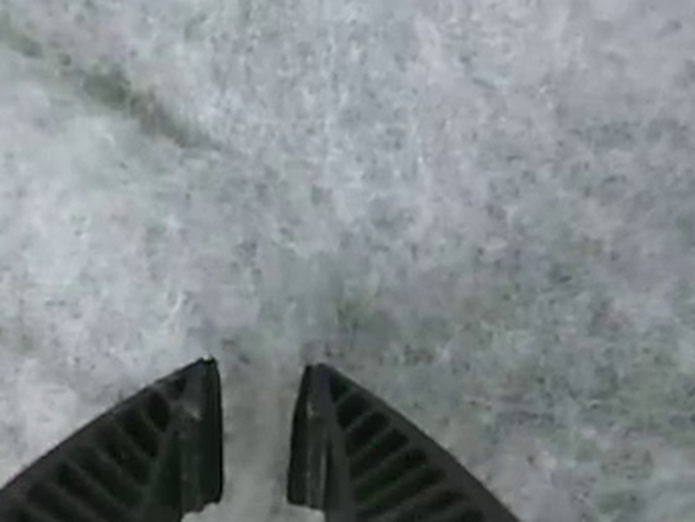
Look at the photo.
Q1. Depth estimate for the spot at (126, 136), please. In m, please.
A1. 0.126

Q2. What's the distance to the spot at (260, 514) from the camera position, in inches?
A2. 5.3

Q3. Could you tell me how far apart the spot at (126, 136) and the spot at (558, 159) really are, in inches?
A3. 2.4

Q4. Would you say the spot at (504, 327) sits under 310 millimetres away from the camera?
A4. Yes.

